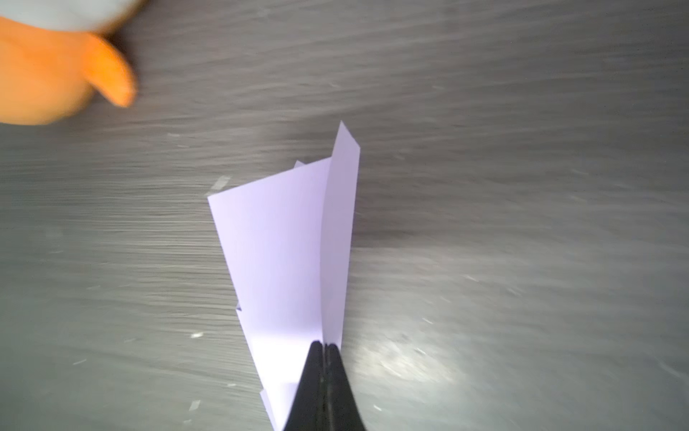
> Of the two, the spot at [168, 402] and the spot at [555, 52], which is closest to the camera?
the spot at [555, 52]
> Could you estimate how far the spot at [452, 390] is from the camera? Round it.
16 cm
> what depth is the spot at [290, 111] at
Round it.
17 cm
> What is the depth value of the spot at [600, 283]? Round it.
14 cm
> Give the depth of the spot at [402, 235] relative to the camera. Round it.
16 cm
> distance the spot at [51, 395] and the spot at [452, 390]
Round it.
38 cm
